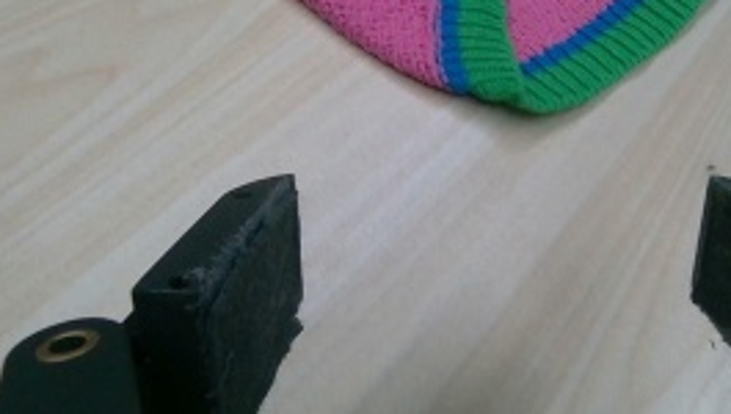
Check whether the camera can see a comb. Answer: no
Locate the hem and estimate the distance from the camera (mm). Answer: (577,23), 194 mm
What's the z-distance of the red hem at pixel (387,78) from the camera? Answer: The camera can't see the red hem from here.
